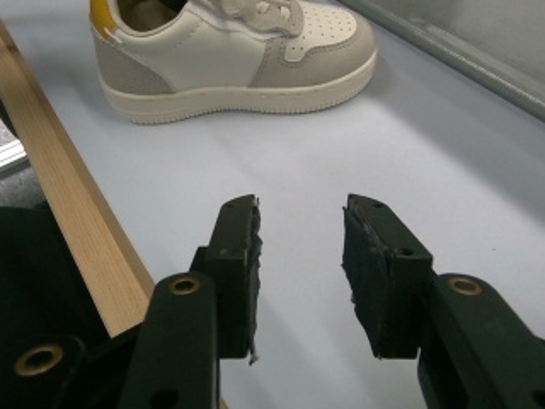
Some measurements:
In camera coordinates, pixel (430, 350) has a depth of 7.0 cm.
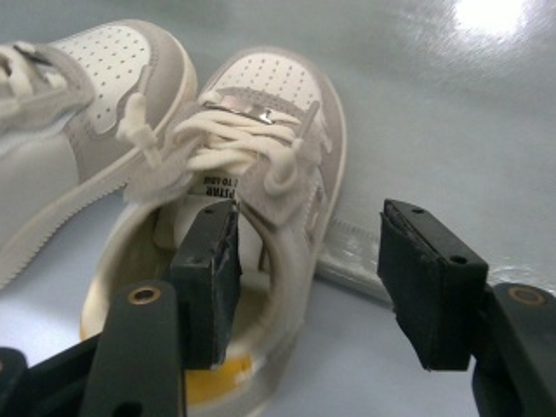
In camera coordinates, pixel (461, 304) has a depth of 7.3 cm.
